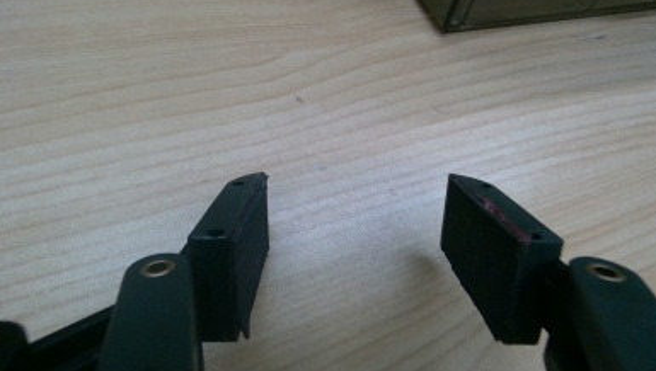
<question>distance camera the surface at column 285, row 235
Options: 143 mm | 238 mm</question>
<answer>143 mm</answer>
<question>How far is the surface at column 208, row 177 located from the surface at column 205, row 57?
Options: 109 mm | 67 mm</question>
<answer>67 mm</answer>
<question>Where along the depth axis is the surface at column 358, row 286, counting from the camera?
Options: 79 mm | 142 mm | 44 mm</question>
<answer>142 mm</answer>
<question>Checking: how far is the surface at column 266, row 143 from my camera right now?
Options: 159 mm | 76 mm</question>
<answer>159 mm</answer>
